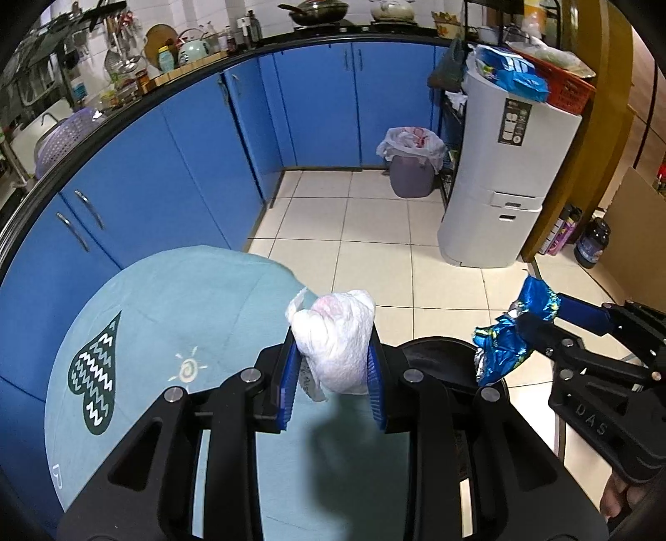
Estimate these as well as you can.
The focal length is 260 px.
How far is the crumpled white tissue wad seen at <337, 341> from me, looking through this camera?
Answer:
9.6 centimetres
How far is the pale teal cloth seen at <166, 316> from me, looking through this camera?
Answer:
24.0 centimetres
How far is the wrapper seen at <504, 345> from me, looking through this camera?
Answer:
16.7 centimetres
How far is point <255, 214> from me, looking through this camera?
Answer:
114.7 centimetres
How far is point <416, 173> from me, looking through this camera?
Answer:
108.1 centimetres
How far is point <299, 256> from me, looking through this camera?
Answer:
104.9 centimetres
